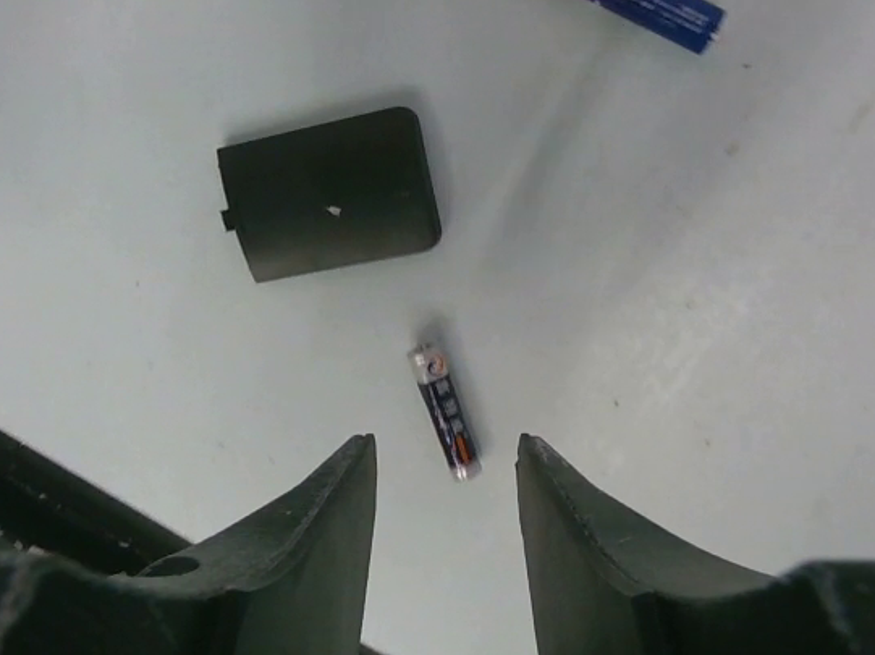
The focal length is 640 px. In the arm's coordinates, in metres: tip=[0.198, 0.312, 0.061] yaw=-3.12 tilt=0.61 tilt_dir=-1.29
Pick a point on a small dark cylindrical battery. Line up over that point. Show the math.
Small dark cylindrical battery: at (431, 366)
Where the gripper would land: (471, 391)
Error right in the picture: about -0.012 m
Error up in the picture: about 0.009 m
Picture right, in the arm's axes = (cos(yaw), sin(yaw)) = (cos(-3.12), sin(-3.12)) = (-1.000, -0.022)
Picture up, in the arm's axes = (-sin(yaw), cos(yaw)) = (0.022, -1.000)
Move = error right * picture right + error up * picture up = -0.012 * (-1.000, -0.022) + 0.009 * (0.022, -1.000) = (0.012, -0.009) m
New position = tip + move = (0.198, 0.312) + (0.012, -0.009) = (0.210, 0.303) m
Length of the move = sqrt(0.012^2 + (-0.009)^2) = 0.015 m
Lined up to begin with (within 0.02 m)? 0.015 < 0.02, so yes
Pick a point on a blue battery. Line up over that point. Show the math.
Blue battery: at (667, 10)
Where the gripper would land: (471, 391)
Error right in the picture: about 0.046 m
Error up in the picture: about 0.098 m
Picture right, in the arm's axes = (cos(yaw), sin(yaw)) = (cos(-3.12), sin(-3.12)) = (-1.000, -0.022)
Picture up, in the arm's axes = (-sin(yaw), cos(yaw)) = (0.022, -1.000)
Move = error right * picture right + error up * picture up = 0.046 * (-1.000, -0.022) + 0.098 * (0.022, -1.000) = (-0.044, -0.099) m
New position = tip + move = (0.198, 0.312) + (-0.044, -0.099) = (0.154, 0.213) m
Length of the move = sqrt((-0.044)^2 + (-0.099)^2) = 0.108 m
Lined up to begin with (within 0.02 m)? 0.108 >= 0.02, so no
